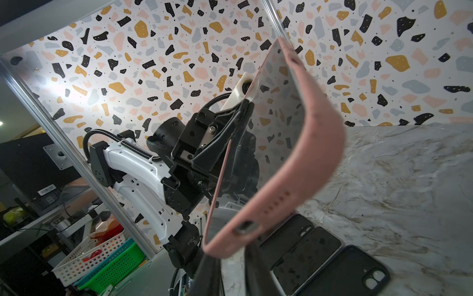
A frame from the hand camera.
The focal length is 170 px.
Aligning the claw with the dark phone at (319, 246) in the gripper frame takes 19 cm to the right and 25 cm down.
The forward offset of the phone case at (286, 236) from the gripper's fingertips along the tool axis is 22 cm.
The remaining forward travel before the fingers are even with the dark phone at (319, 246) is 16 cm.
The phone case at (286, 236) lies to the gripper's right.
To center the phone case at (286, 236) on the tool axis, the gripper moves 14 cm to the right and 29 cm down.
